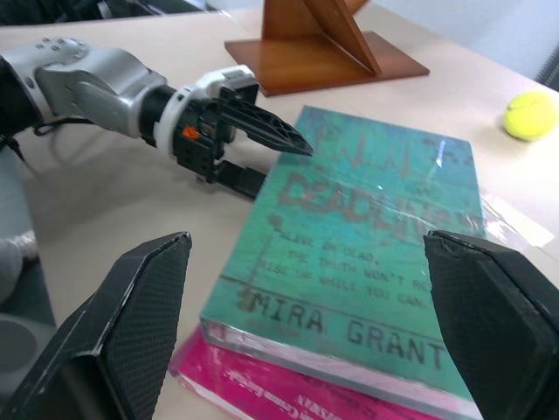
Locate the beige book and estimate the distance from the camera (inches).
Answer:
Not visible.
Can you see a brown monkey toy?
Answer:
No.
